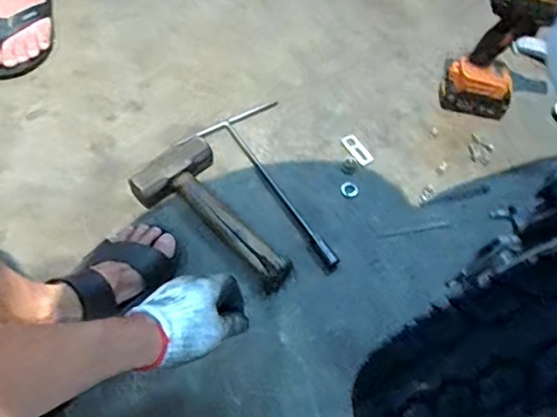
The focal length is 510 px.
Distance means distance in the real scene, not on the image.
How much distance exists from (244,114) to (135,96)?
0.608 ft

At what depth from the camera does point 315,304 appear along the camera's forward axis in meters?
0.70

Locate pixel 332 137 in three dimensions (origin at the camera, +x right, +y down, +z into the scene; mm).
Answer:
(90, -119, 855)

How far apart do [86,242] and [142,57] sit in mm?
358

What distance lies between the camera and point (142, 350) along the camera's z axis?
0.42m

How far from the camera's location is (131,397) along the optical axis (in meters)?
0.61

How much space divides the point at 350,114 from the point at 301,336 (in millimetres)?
401

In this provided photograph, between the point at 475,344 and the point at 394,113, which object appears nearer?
the point at 475,344

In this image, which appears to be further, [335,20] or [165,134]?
[335,20]

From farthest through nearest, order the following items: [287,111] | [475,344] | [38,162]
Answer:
[287,111] → [38,162] → [475,344]

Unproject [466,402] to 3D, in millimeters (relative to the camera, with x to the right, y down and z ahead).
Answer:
(104, 107, 283)

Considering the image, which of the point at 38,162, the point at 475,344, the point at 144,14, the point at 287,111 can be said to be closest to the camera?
the point at 475,344

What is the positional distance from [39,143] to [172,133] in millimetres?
206

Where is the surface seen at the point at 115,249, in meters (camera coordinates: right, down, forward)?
(-0.212, 0.054, 0.669)

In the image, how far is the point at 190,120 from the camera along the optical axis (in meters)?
0.84

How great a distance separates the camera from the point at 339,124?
2.857ft

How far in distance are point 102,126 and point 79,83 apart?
123 mm

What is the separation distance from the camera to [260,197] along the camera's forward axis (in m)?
0.79

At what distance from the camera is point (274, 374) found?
2.085 ft

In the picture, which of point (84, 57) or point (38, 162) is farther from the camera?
point (84, 57)

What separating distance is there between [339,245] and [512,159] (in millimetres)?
352

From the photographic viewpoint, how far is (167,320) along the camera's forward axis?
441 millimetres

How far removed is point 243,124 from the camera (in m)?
0.85
